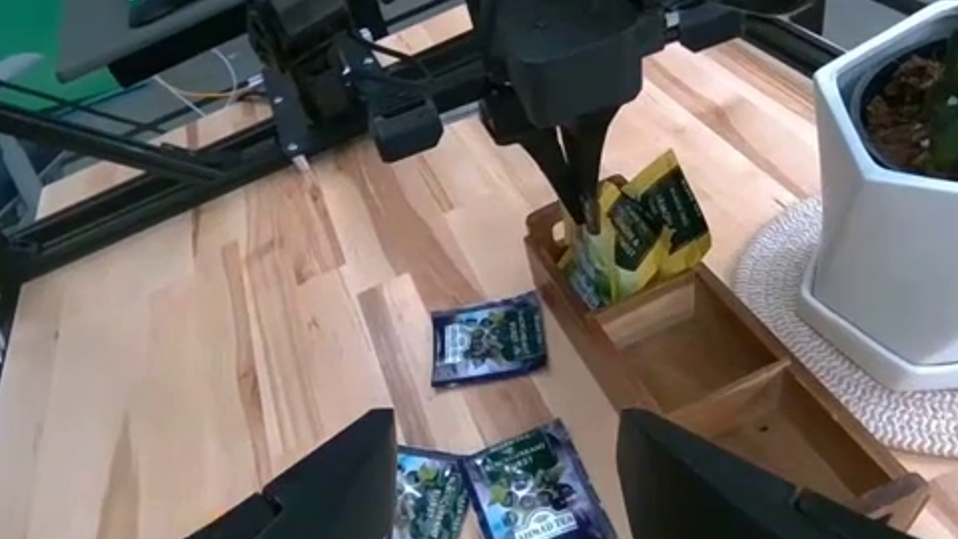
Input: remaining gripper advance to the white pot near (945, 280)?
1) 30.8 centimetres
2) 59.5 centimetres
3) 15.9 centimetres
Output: 3
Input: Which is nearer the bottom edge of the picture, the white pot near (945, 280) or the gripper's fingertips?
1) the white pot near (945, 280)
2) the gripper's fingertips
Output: 2
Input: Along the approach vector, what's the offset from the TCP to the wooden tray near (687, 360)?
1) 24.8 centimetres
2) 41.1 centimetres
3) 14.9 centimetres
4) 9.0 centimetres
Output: 1
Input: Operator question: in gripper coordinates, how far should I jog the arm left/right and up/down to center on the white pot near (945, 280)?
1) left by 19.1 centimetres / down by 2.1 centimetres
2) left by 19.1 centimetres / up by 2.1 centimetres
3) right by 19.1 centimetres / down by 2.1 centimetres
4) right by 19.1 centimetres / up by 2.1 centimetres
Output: 3
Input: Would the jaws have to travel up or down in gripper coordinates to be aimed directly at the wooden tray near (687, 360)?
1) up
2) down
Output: 2
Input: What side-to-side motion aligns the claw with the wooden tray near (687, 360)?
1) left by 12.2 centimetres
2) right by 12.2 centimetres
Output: 2
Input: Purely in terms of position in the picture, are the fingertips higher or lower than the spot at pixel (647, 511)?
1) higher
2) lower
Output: 1
